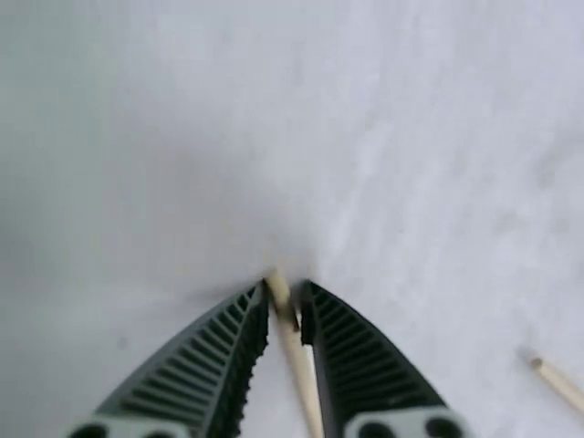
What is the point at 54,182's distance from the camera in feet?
0.433

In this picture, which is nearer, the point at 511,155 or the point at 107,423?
the point at 107,423

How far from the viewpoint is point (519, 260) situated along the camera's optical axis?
5.64 inches

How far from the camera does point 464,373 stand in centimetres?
16.2

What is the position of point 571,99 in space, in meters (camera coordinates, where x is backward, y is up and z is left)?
(-0.125, 0.034, -0.087)

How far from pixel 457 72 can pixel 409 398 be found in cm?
9.1

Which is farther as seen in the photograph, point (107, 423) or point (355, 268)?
point (355, 268)

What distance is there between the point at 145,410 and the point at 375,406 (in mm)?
46

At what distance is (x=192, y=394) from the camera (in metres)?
0.087

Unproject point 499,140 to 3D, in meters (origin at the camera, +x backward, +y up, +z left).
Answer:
(-0.130, 0.023, -0.067)

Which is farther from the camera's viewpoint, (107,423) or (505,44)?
(505,44)

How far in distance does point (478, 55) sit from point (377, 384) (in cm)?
9.6

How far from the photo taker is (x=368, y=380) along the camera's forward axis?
0.297 ft

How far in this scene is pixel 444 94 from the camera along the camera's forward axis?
12.5 centimetres

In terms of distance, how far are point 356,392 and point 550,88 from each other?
0.105m

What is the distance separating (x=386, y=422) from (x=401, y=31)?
0.329 ft

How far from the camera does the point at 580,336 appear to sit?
0.154 m

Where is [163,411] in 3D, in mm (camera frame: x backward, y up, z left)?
(-82, -39, 24)

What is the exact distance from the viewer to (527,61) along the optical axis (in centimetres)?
12.1

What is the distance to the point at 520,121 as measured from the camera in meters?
0.127

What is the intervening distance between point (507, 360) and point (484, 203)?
0.221 feet
